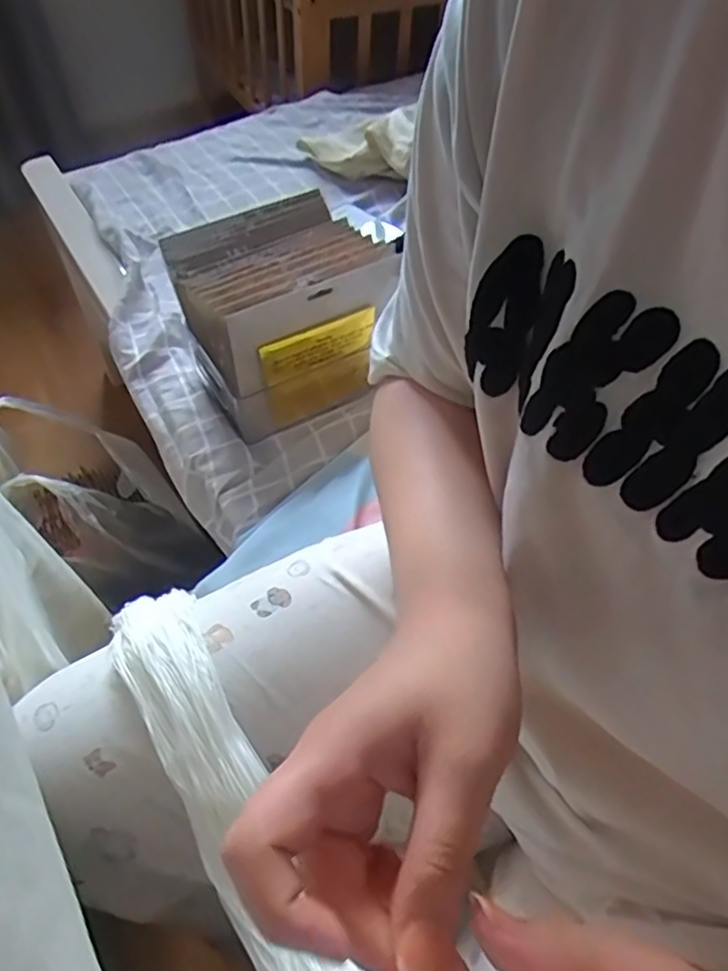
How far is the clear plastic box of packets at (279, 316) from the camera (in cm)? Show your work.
Edge pixels: (188, 329), (400, 260)
Physical span ≈ 24.3 cm
Apparent span = √((400 - 188)² + (329 - 260)²) = 223 px
Focal length ≈ 680 px
Distance = focal length · physical span / apparent span = 680 · 24.3 / 223 = 74.1 cm
